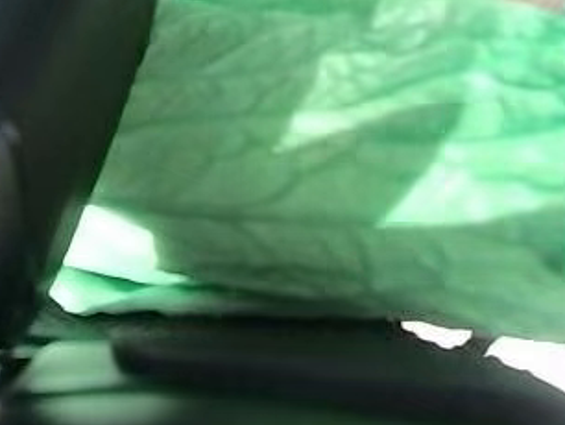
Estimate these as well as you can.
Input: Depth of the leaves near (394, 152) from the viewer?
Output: 0.073 m.
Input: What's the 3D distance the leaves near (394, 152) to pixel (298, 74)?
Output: 0.015 m.
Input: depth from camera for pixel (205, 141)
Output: 0.071 m.
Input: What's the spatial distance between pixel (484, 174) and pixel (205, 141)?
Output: 0.033 m.
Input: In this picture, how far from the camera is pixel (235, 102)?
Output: 0.072 m.
